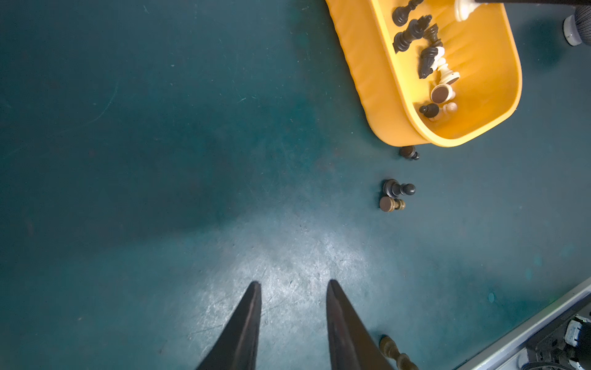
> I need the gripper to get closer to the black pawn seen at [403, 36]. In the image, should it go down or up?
up
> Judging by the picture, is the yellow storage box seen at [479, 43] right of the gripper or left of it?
right
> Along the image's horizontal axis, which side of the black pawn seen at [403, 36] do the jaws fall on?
left
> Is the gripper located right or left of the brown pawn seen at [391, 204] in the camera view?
left
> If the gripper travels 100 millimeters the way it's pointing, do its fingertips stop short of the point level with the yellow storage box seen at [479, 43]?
yes
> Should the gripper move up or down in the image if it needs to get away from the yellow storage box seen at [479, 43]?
down
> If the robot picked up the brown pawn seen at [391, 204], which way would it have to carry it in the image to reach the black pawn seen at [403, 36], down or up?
up
